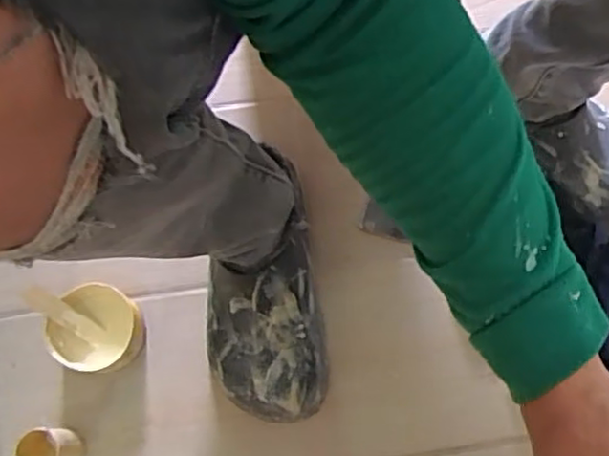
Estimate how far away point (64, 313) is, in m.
0.661
